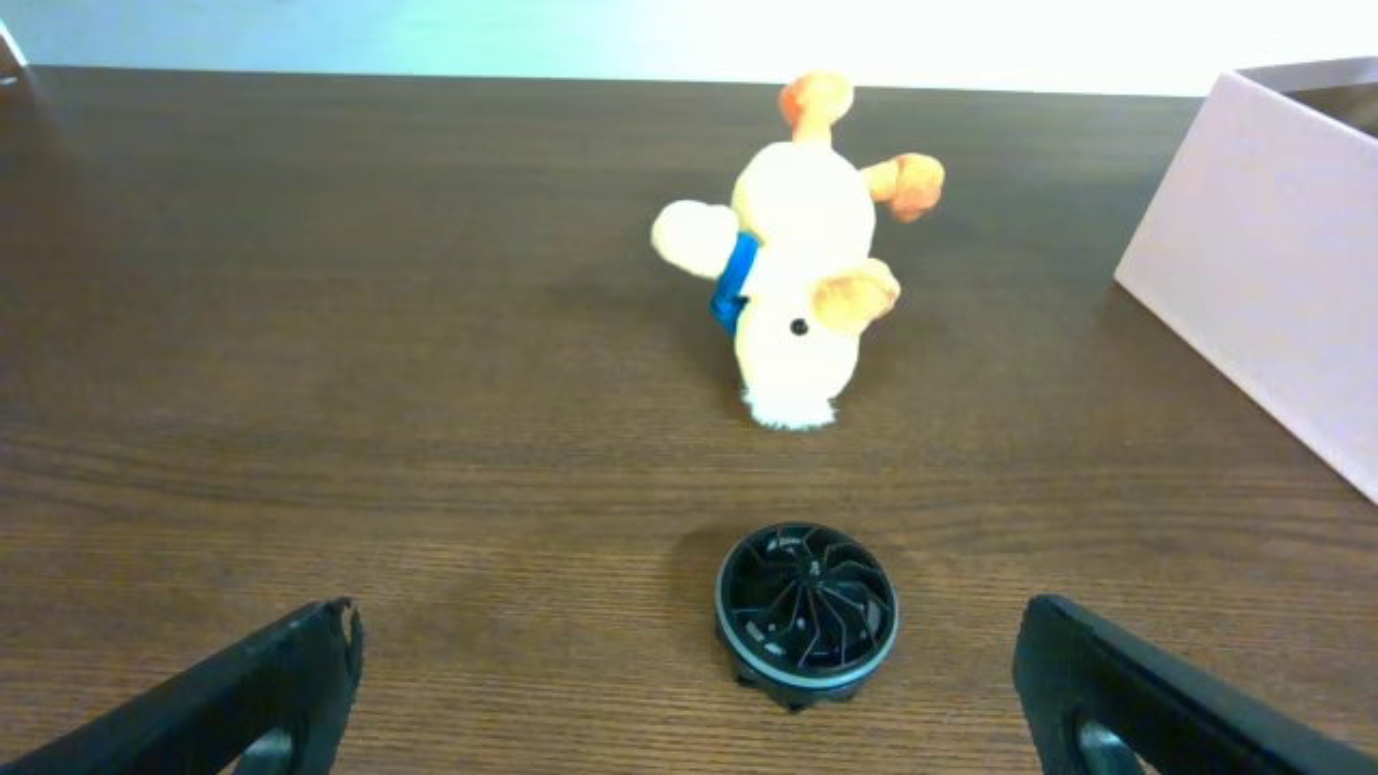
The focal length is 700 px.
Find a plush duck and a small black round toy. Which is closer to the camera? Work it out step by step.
Plush duck: at (797, 272), depth ≈ 27.0 cm
Small black round toy: at (802, 608), depth ≈ 19.6 cm
Comparison: 19.6 < 27.0
Closer to the camera: small black round toy
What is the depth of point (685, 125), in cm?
48.6
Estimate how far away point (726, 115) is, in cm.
50.2
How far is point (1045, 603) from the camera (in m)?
0.090
